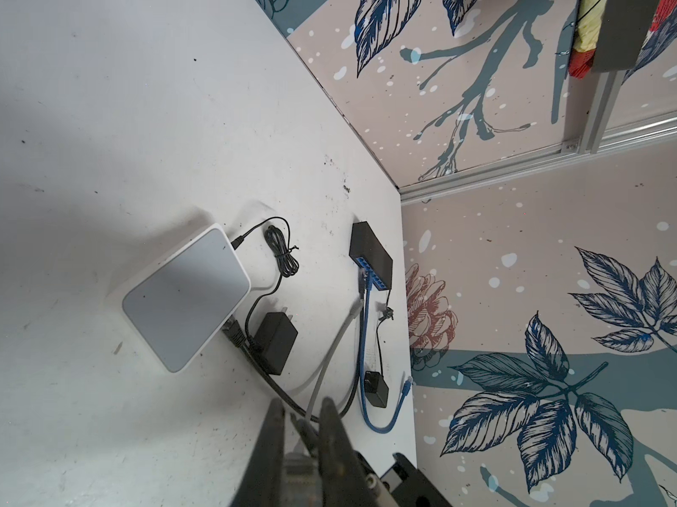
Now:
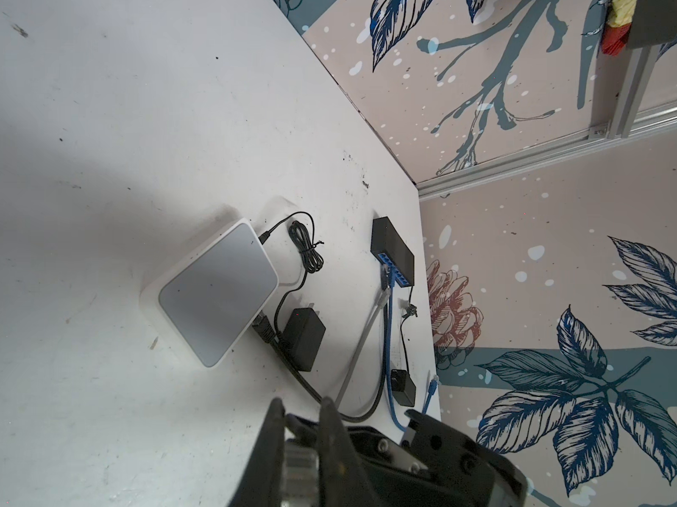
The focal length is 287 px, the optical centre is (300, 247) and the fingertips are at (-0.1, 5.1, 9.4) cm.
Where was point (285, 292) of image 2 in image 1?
[258, 297]
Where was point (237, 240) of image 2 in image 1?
[208, 246]
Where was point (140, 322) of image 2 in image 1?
[104, 327]
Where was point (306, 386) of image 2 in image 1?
[277, 389]
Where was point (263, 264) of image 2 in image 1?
[234, 270]
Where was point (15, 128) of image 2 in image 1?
out of view
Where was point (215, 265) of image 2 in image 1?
[185, 270]
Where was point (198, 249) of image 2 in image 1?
[167, 254]
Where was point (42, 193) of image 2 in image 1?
[1, 197]
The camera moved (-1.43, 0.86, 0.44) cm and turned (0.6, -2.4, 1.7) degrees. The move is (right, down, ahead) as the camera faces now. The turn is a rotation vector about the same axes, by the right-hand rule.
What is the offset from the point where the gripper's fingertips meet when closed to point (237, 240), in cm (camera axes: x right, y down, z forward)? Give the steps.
Same point in image 1: (208, 246)
Lens distortion: small
Corrected for the turn = (208, 246) rotated by (-0.6, 2.4, -1.7) degrees = (221, 252)
Shift in x = 221 - 237 = -16 px
Pixels from centre = 221 - 300 = -79 px
Depth = (focal length · move right - pixels from centre · move ahead) / shift = (287 · (-1.43) - (-79) · 0.44) / (-16) = (-410.41 - (-34.76)) / (-16) = -375.65 / (-16) = 23.5 cm
Right of the camera = (x - centre x) · depth / focal length = (237 - 300) · 23.5 / 287 = -5.2 cm
Down from the camera = (y - centre y) · depth / focal length = (240 - 247) · 23.5 / 287 = -0.6 cm
From the fingertips = (right, down, depth) - fingertips = (-5.2, -0.6, 23.5) - (-0.1, 5.1, 9.4) = (-5.1, -5.7, 14.1) cm
Between the fingers? no
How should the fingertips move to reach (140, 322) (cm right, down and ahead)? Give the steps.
Same point in image 1: (104, 327)
Lens distortion: small
Corrected for the turn = (104, 327) rotated by (-0.6, 2.4, -1.7) degrees = (123, 334)
Shift in x = 123 - 140 = -17 px
Pixels from centre = 123 - 300 = -177 px
Depth = (focal length · move right - pixels from centre · move ahead) / shift = (287 · (-1.43) - (-177) · 0.44) / (-17) = (-410.41 - (-77.88)) / (-17) = -332.53 / (-17) = 19.6 cm
Right of the camera ≈ -11.0 cm
Down from the camera ≈ 4.8 cm
From the fingertips = (right, down, depth) - fingertips = (-11.0, 4.8, 19.6) - (-0.1, 5.1, 9.4) = (-10.9, -0.3, 10.2) cm
Between the fingers? no
